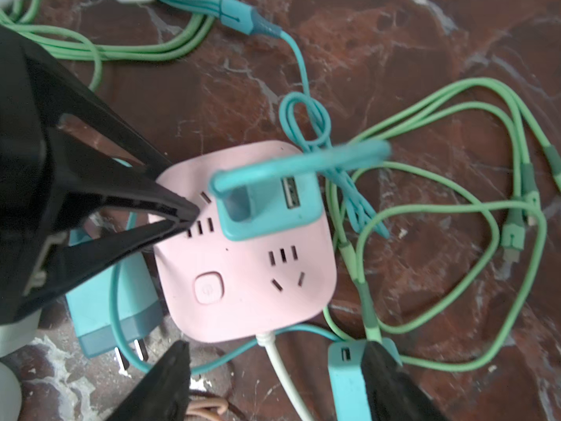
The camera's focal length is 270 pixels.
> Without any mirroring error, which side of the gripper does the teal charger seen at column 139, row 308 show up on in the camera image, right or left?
left
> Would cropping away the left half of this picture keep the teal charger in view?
no
